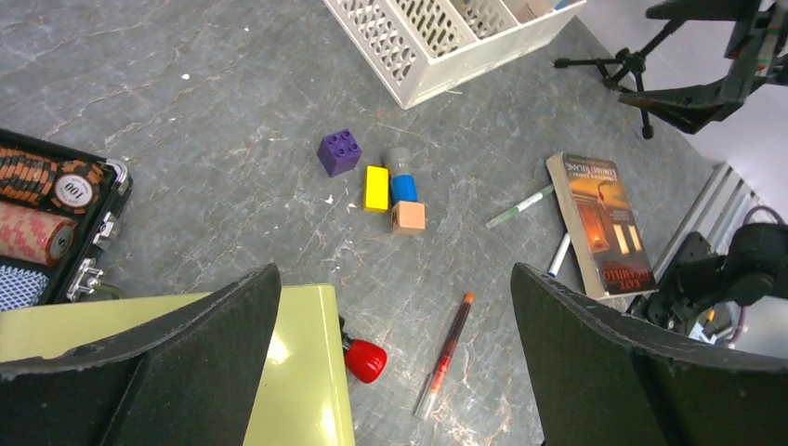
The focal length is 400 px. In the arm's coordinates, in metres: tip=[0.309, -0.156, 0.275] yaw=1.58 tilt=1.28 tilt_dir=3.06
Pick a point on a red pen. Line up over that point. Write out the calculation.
Red pen: pixel (433, 381)
Spot straight below the gripper: (311, 343)
Offset right in the picture ≈ 0.124 m
Offset up in the picture ≈ -0.034 m
Picture right, in the arm's axes = (cos(yaw), sin(yaw)) = (cos(1.58), sin(1.58)) = (-0.009, 1.000)
Picture up, in the arm's axes = (-sin(yaw), cos(yaw)) = (-1.000, -0.009)
Move = offset right × picture right + offset up × picture up = 0.124 × (-0.009, 1.000) + (-0.034) × (-1.000, -0.009) = (0.033, 0.124) m
Target = tip + move = (0.309, -0.156) + (0.033, 0.124) = (0.342, -0.032) m
Distance to move = √(0.033² + 0.124²) = 0.128 m
Lined up before moving (within 0.02 m)? 0.128 ≥ 0.02, so no
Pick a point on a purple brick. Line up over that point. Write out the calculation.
Purple brick: pixel (340, 149)
Spot straight below the gripper: (311, 343)
Offset right in the picture ≈ 0.009 m
Offset up in the picture ≈ 0.190 m
Picture right, in the arm's axes = (cos(yaw), sin(yaw)) = (cos(1.58), sin(1.58)) = (-0.009, 1.000)
Picture up, in the arm's axes = (-sin(yaw), cos(yaw)) = (-1.000, -0.009)
Move = offset right × picture right + offset up × picture up = 0.009 × (-0.009, 1.000) + 0.190 × (-1.000, -0.009) = (-0.190, 0.007) m
Target = tip + move = (0.309, -0.156) + (-0.190, 0.007) = (0.119, -0.149) m
Distance to move = √((-0.190)² + 0.007²) = 0.190 m
Lined up before moving (within 0.02 m)? 0.190 ≥ 0.02, so no
